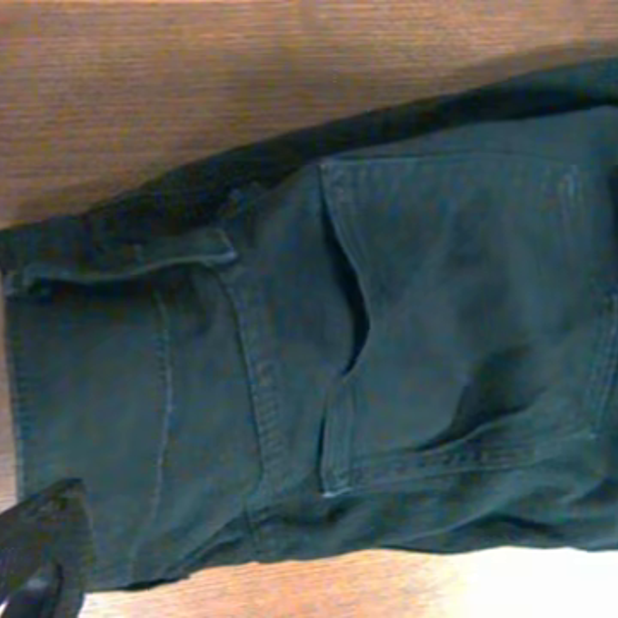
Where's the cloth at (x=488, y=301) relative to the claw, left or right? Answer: Aligning the TCP with the cloth at (x=488, y=301) requires a shift to the right.
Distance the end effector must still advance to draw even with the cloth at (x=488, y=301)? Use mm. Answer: Depth-wise, along the approach, the cloth at (x=488, y=301) lies in front of the fingers by 147 millimetres.
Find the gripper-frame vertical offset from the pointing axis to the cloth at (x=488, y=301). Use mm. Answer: The TCP, moving up or down in the tool frame to center on the cloth at (x=488, y=301), needs to go 30 millimetres down.
